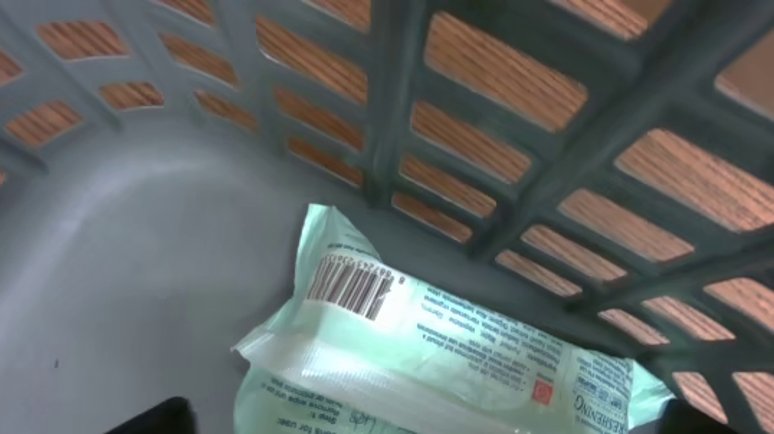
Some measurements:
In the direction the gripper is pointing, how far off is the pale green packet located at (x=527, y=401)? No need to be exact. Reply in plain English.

Something like 2 cm.

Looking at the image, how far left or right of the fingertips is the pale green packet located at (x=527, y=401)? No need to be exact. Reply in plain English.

Roughly 3 cm to the right for the pale green packet located at (x=527, y=401).

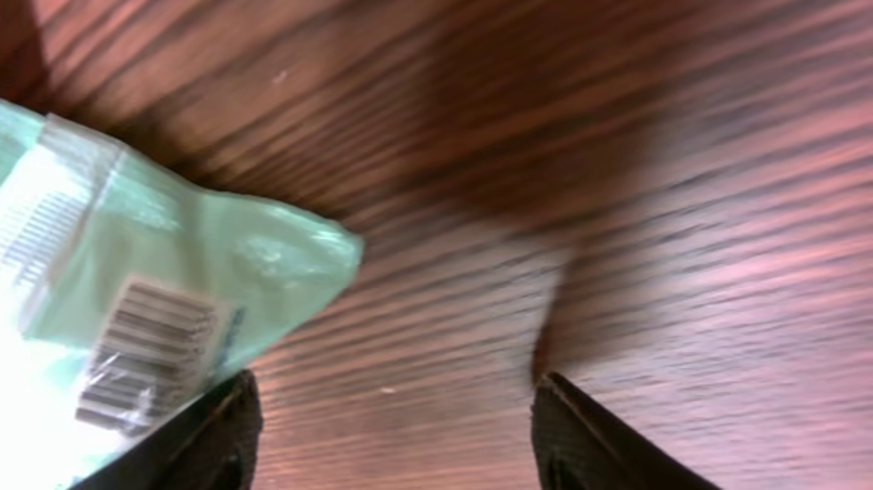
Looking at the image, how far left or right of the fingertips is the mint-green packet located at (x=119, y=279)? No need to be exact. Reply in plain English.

Roughly 5 cm to the left for the mint-green packet located at (x=119, y=279).

